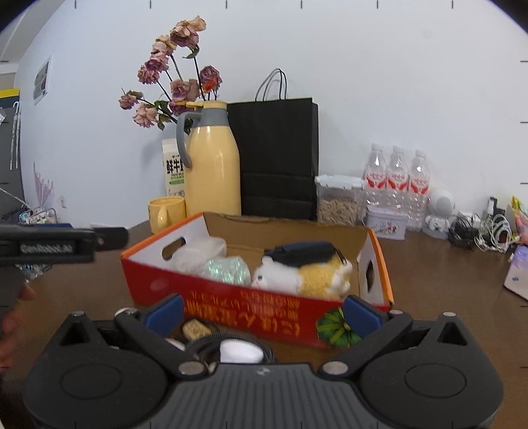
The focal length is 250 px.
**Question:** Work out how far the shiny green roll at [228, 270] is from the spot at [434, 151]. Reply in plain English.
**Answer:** approx 64.6 cm

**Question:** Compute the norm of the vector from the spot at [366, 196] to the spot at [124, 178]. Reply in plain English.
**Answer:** Close to 98.7 cm.

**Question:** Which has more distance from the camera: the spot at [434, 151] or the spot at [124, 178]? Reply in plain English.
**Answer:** The spot at [124, 178] is the farther one.

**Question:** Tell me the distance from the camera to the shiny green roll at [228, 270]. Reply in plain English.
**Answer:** Approximately 29.4 cm.

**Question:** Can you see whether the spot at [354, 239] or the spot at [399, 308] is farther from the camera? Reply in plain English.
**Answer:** It's the spot at [354, 239].

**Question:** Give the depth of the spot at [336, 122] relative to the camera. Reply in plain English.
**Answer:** Estimated at 62.0 cm.

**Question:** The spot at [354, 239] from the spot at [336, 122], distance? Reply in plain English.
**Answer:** Around 39.2 cm, point to point.

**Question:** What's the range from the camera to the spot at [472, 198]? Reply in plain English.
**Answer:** About 53.4 cm from the camera.

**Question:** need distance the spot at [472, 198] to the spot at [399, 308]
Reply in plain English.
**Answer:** Close to 53.7 cm.

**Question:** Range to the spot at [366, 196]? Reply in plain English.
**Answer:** Its depth is about 60.1 cm.

